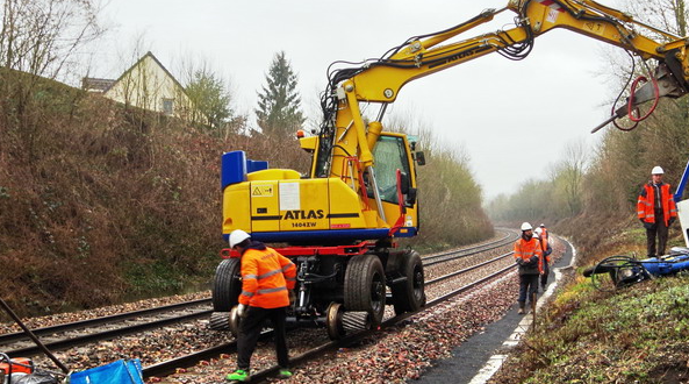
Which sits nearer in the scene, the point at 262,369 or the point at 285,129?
the point at 262,369

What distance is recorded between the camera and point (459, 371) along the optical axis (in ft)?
24.0

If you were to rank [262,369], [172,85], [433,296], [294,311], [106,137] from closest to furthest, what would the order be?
1. [262,369]
2. [294,311]
3. [433,296]
4. [106,137]
5. [172,85]

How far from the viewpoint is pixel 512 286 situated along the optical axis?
16349mm

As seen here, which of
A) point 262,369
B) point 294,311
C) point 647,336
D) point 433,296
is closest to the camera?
point 647,336

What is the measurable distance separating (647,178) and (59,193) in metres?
22.9

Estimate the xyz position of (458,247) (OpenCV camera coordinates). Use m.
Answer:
(8.01, 3.88, 42.07)

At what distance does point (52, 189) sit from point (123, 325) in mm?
6771

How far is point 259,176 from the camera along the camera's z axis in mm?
9081

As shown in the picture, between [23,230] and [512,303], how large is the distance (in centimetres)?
1100

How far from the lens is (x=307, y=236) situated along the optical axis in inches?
347

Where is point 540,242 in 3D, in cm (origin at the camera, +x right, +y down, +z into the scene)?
(429, 111, 1302)

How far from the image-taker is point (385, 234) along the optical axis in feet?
29.8

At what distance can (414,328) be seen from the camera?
376 inches

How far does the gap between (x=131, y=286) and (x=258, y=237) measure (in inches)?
285

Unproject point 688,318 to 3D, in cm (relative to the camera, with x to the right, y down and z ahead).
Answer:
(298, 109, 509)

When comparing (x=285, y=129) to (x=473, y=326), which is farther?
(x=285, y=129)

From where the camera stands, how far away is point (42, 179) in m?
15.6

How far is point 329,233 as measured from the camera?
341 inches

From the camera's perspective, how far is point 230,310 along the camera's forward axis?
878 centimetres

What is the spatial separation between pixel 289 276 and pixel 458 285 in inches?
384

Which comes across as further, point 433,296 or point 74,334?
point 433,296

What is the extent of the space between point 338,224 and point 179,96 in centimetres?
1745
